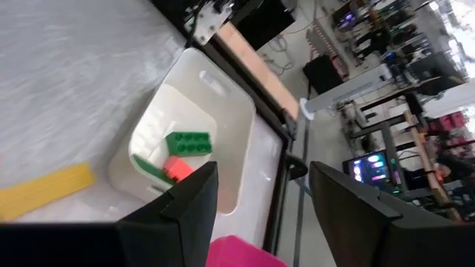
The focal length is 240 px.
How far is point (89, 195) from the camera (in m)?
0.251
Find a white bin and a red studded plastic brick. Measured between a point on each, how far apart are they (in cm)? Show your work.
White bin: at (200, 103), depth ≈ 40.3 cm
Red studded plastic brick: at (177, 170), depth ≈ 30.2 cm
Gap in the image plane ≈ 9.7 cm
Depth gap = 40.3 - 30.2 = 10.1 cm
Straight-line distance = sqrt(gap in the image plane^2 + depth gap^2) = sqrt(9.7^2 + 10.1^2) = 14.0 cm
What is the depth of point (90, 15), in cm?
33.2
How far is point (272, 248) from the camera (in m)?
0.393
